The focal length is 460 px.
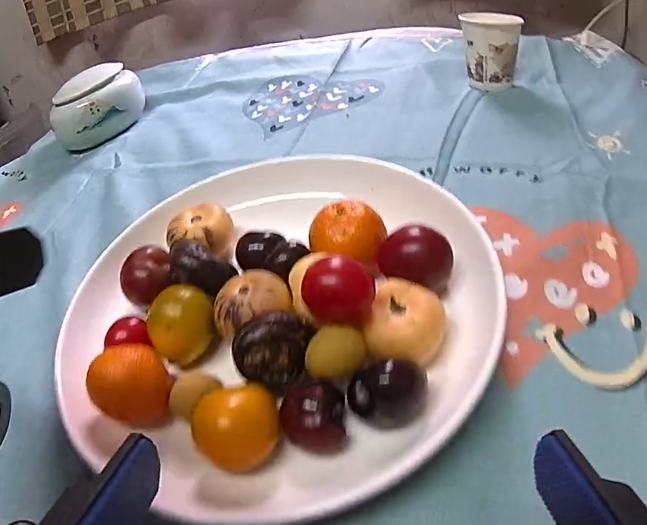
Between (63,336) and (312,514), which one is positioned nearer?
(312,514)

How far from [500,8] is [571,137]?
80.8cm

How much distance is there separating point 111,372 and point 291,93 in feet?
1.374

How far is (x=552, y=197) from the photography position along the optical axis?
303 millimetres

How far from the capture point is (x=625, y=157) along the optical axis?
1.045 feet

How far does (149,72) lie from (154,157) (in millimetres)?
380

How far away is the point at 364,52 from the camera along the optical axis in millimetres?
581

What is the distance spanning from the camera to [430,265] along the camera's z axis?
0.230 m

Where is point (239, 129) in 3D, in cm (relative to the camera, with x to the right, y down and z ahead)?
(-9.2, -14.6, 47.7)

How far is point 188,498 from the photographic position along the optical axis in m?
0.175

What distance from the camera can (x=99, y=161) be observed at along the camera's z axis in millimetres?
493

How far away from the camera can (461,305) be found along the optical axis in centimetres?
23.3

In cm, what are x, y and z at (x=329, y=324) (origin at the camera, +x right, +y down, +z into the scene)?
(0.3, 2.8, 20.8)

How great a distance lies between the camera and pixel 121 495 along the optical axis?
8.3cm

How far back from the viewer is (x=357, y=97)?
48.6 centimetres

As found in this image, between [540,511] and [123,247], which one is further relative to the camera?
[123,247]

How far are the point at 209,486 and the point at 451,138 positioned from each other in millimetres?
338

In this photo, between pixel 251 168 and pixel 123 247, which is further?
pixel 251 168

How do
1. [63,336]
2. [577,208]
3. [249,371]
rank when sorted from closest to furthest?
1. [249,371]
2. [63,336]
3. [577,208]

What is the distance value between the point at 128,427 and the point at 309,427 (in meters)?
0.106

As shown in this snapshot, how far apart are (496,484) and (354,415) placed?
7.5 centimetres

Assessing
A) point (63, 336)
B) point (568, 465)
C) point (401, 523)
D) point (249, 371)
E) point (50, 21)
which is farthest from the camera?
point (50, 21)

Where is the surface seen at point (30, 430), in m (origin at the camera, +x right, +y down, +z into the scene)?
(-0.190, 0.101, 0.232)
